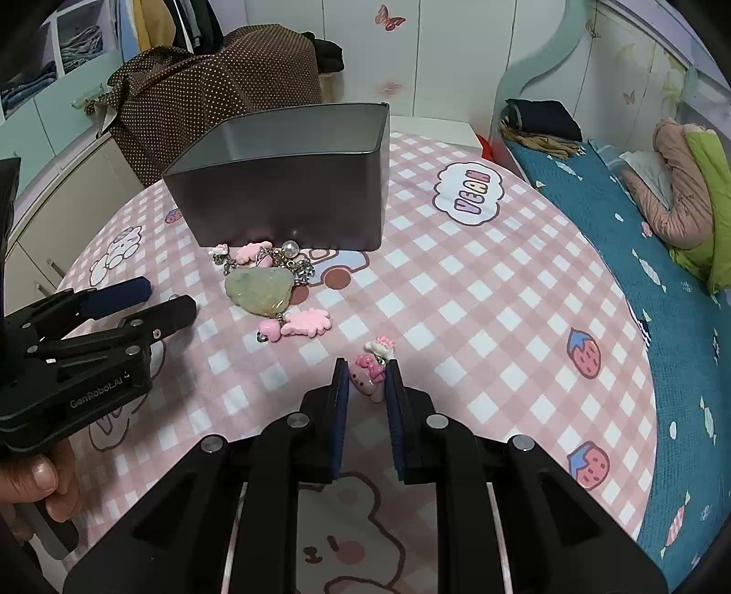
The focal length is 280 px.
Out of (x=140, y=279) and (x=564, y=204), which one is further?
(x=564, y=204)

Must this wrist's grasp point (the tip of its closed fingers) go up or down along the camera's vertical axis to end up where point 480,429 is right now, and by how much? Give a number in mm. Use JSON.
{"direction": "down", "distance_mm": 24}

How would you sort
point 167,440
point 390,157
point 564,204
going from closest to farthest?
point 167,440 < point 390,157 < point 564,204

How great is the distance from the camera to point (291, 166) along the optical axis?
131 millimetres

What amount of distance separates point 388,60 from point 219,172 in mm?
1215

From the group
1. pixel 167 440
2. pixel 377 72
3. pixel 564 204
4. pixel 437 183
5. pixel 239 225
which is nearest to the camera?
pixel 167 440

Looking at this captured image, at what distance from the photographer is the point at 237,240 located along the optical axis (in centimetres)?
18.1

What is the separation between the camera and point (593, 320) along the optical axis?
13.6cm

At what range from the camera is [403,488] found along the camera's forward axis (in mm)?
99

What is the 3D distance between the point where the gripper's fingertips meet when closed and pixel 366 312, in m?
0.035

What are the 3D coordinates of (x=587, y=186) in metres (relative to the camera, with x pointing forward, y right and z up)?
(0.720, 0.796, 0.397)

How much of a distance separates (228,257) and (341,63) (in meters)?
1.132

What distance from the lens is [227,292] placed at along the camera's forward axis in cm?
15.4

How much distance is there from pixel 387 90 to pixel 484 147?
0.500 meters

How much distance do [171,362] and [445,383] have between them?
0.500 feet

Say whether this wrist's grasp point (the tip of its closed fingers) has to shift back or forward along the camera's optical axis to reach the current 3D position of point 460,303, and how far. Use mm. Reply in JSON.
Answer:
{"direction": "forward", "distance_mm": 21}

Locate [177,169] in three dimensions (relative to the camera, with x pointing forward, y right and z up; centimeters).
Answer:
(14.8, -13.0, 8.8)

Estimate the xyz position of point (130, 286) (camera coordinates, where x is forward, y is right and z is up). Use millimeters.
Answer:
(142, -159, 7)

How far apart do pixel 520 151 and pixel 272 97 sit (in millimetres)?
864

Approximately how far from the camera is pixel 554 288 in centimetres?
15.3

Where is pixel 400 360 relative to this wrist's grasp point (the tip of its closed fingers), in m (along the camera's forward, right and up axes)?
(0.005, 0.016, 0.006)

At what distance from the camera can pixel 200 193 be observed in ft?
0.485

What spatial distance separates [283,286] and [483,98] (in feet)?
4.334

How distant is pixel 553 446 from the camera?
100mm

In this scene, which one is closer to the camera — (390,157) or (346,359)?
(346,359)

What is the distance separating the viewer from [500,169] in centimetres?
23.2
